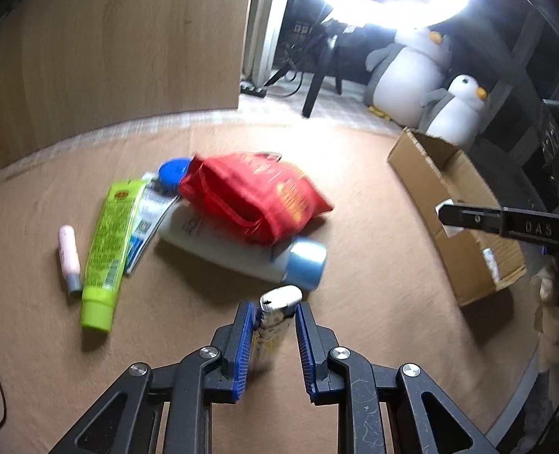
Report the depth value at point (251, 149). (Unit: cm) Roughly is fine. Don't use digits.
Twenty-nine centimetres
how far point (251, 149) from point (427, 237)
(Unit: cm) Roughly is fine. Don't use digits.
Twenty-six centimetres
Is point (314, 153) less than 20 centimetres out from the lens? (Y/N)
N
